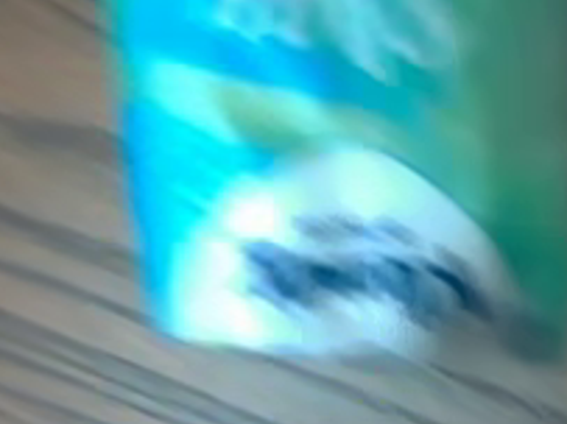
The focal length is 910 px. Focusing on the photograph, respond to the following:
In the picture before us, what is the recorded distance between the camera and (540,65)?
84mm

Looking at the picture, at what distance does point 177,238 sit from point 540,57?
0.044 m

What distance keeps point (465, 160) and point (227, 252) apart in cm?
2.9

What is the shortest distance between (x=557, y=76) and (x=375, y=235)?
2.5 cm

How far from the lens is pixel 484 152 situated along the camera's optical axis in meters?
0.087

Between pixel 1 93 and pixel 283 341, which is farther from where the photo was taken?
pixel 1 93

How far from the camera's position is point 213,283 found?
10.5cm

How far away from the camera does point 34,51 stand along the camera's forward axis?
135mm

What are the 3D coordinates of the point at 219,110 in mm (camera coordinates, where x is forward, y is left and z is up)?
(94, 6, 10)

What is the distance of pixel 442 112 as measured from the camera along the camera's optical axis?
0.283 feet

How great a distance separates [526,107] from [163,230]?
4.2cm

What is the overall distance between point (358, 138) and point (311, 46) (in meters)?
0.010

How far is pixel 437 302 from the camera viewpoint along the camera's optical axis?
0.315 ft

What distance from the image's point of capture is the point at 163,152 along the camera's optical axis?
9.9 cm

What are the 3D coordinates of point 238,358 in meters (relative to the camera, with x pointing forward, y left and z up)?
(0.144, 0.006, -0.023)

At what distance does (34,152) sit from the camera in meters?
0.141

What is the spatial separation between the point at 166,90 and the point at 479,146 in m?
0.032

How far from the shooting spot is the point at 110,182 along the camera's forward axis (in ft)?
0.456

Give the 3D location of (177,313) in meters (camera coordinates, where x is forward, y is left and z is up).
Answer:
(0.108, 0.012, -0.012)
